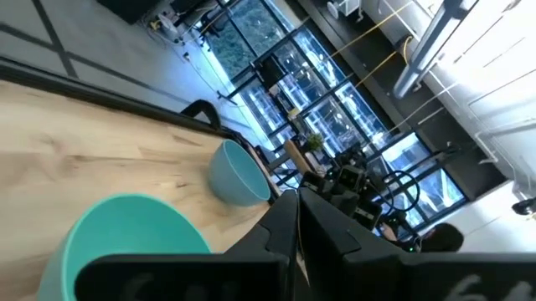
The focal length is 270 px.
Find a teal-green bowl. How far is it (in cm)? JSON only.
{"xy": [131, 225], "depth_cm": 25.3}
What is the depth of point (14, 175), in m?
0.238
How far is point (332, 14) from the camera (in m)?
4.479
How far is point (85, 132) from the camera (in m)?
0.342
